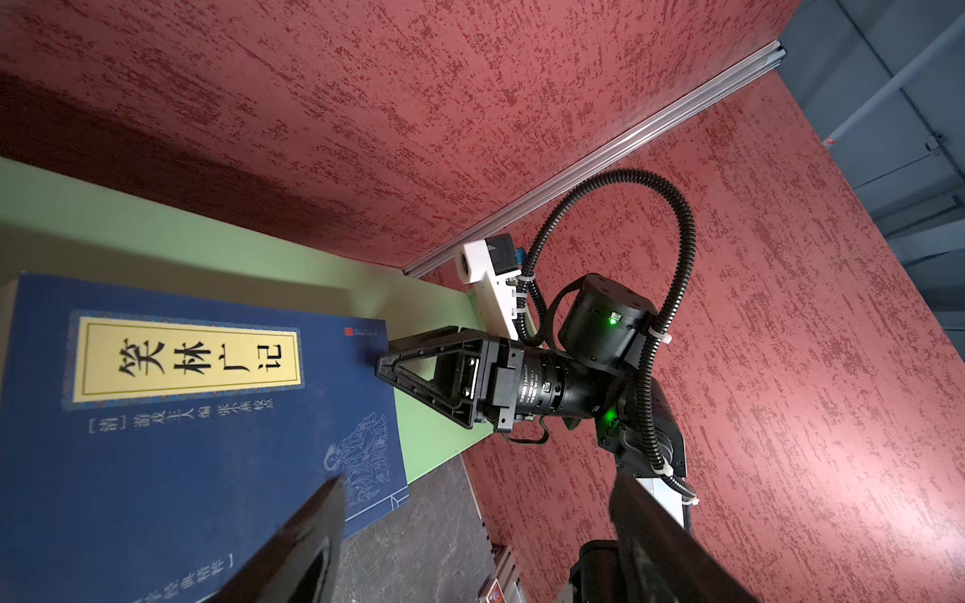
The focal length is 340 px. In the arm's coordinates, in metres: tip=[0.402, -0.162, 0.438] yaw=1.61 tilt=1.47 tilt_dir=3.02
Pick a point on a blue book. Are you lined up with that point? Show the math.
Blue book: pixel (186, 413)
Where the gripper would land, going straight down: (219, 576)
Gap right in the picture: about -0.046 m
Gap up in the picture: about 0.045 m
Picture right, in the arm's axes = (cos(yaw), sin(yaw)) = (cos(1.61), sin(1.61)) = (-0.039, 0.999)
Picture up, in the arm's axes = (-sin(yaw), cos(yaw)) = (-0.999, -0.039)
Move = gap right * picture right + gap up * picture up = -0.046 * (-0.039, 0.999) + 0.045 * (-0.999, -0.039) = (-0.043, -0.048) m
Goal = tip + move = (0.402, -0.162) + (-0.043, -0.048) = (0.359, -0.210) m
Length of the move = sqrt((-0.043)^2 + (-0.048)^2) = 0.064 m
Lined up (within 0.02 m)? 0.064 >= 0.02, so no
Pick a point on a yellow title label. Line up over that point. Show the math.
Yellow title label: pixel (138, 359)
Where the gripper would land, going straight down: (219, 576)
Gap right in the picture: about -0.073 m
Gap up in the picture: about 0.054 m
Picture right, in the arm's axes = (cos(yaw), sin(yaw)) = (cos(1.61), sin(1.61)) = (-0.039, 0.999)
Picture up, in the arm's axes = (-sin(yaw), cos(yaw)) = (-0.999, -0.039)
Move = gap right * picture right + gap up * picture up = -0.073 * (-0.039, 0.999) + 0.054 * (-0.999, -0.039) = (-0.051, -0.075) m
Goal = tip + move = (0.402, -0.162) + (-0.051, -0.075) = (0.351, -0.237) m
Length of the move = sqrt((-0.051)^2 + (-0.075)^2) = 0.091 m
Lined up to begin with (within 0.02 m)? 0.091 >= 0.02, so no
